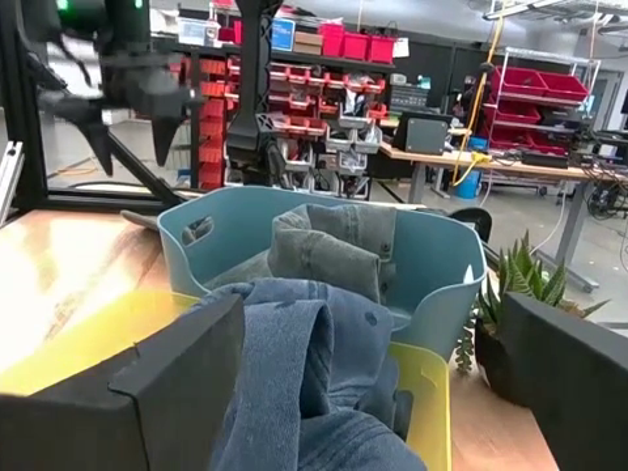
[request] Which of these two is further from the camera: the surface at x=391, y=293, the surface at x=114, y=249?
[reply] the surface at x=114, y=249
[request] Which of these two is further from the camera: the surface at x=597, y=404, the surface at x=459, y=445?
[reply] the surface at x=459, y=445
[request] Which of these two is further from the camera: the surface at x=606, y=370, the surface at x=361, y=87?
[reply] the surface at x=361, y=87
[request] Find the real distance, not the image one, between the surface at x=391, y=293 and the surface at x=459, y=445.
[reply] approx. 19.2 centimetres
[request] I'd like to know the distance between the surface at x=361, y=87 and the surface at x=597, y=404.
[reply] approx. 264.3 centimetres
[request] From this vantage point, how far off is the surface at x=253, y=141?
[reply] approx. 68.9 centimetres
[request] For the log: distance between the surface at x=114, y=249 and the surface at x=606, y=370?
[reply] approx. 61.0 centimetres
